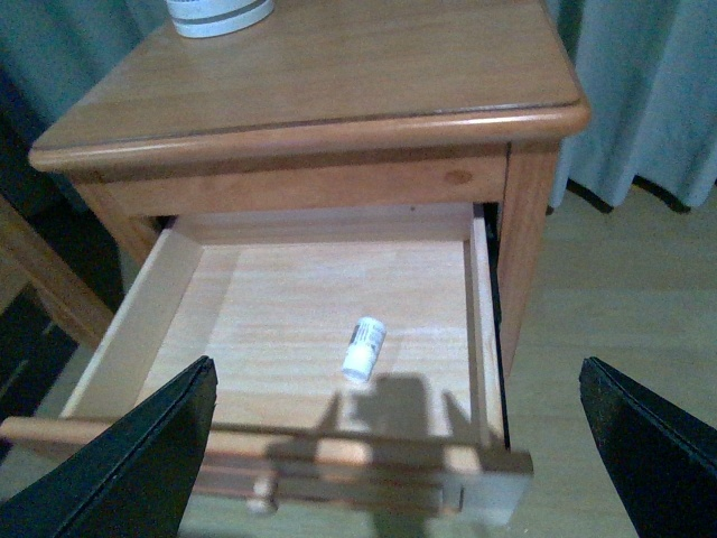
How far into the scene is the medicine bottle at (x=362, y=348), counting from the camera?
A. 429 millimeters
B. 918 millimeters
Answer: A.
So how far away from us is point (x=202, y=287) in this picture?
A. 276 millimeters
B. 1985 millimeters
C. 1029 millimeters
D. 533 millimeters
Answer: D.
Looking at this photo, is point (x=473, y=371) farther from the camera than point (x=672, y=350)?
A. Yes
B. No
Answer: B.
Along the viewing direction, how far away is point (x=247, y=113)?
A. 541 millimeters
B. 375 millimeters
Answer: B.
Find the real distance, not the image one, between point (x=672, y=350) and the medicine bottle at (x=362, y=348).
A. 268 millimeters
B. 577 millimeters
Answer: B.
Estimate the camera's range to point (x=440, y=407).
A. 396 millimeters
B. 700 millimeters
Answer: A.
